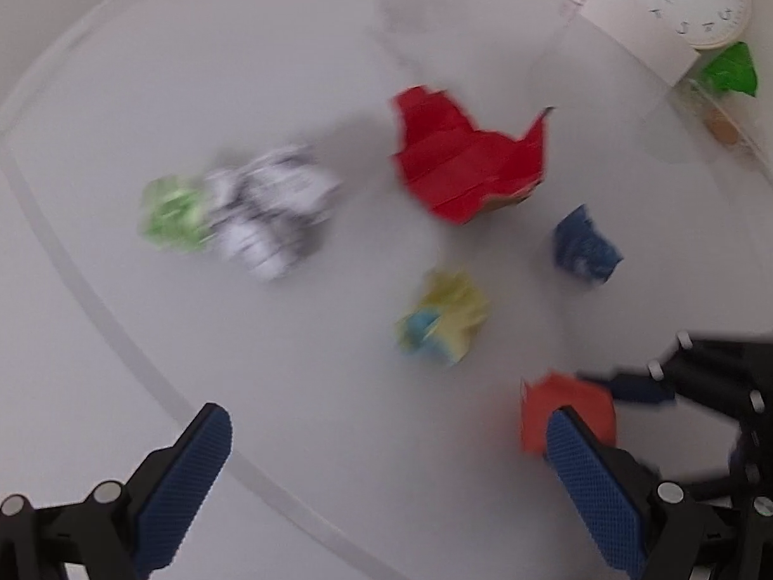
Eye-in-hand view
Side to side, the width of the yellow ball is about 0.034 m.
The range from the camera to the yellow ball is 0.191 m.
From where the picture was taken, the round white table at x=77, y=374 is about 0.158 m away.
